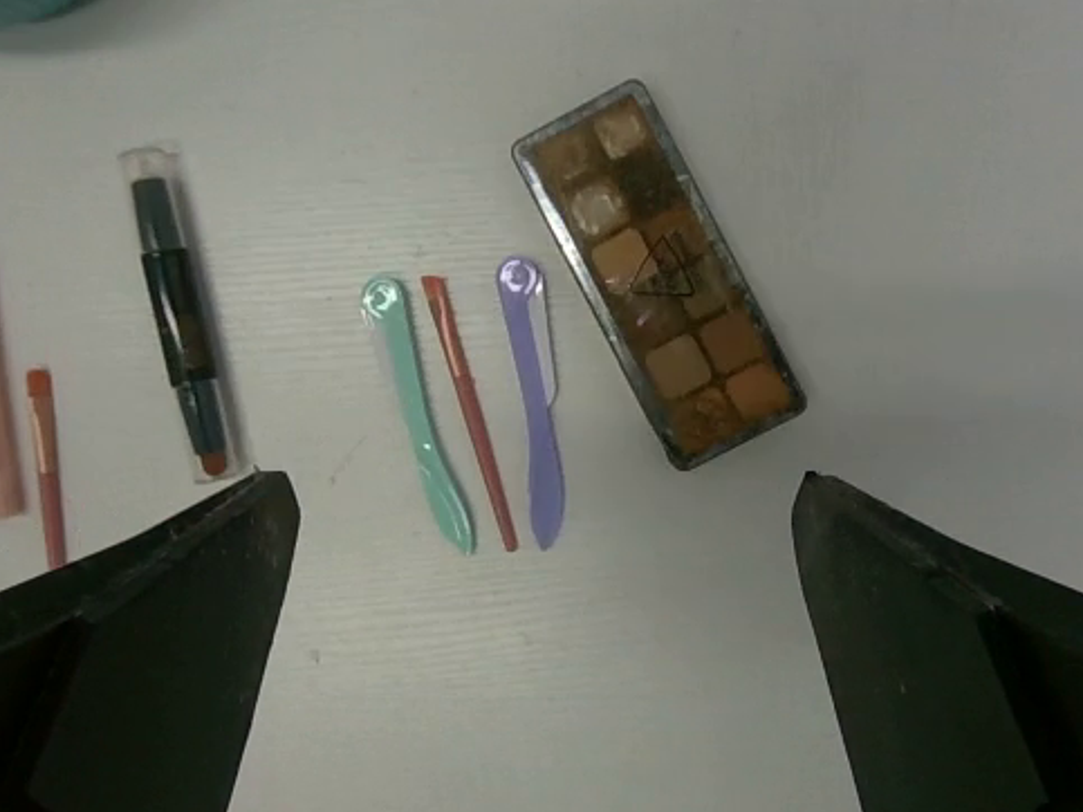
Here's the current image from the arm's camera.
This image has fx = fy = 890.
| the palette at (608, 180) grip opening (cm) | 5.0 |
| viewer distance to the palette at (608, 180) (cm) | 30.7 |
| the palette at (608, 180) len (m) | 0.129 |
